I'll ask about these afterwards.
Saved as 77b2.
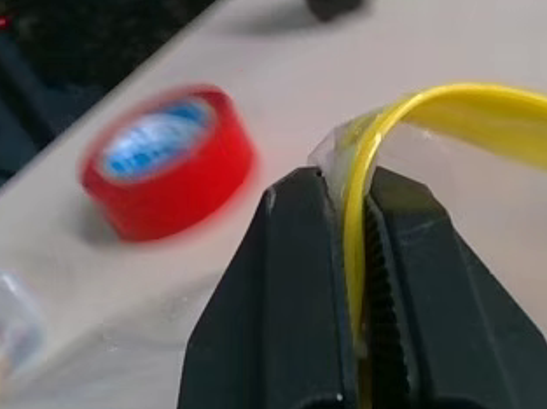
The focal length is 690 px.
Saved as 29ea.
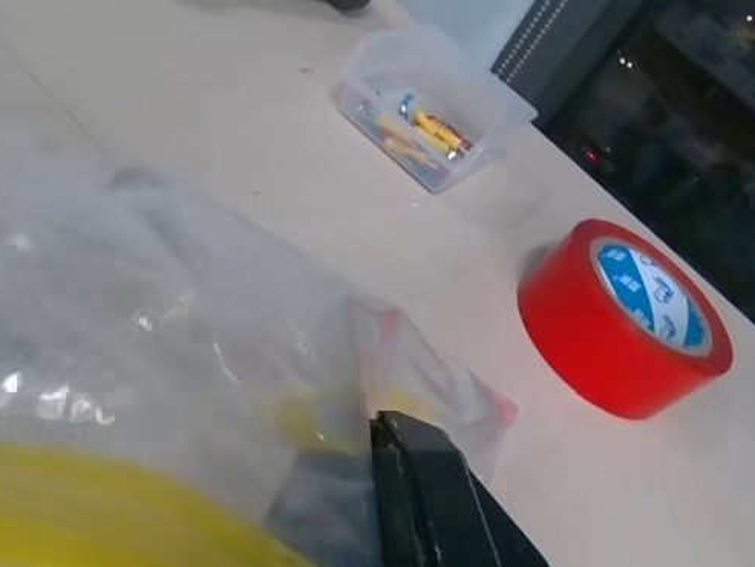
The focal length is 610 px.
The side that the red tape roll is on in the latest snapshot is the right.
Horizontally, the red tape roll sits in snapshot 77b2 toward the left.
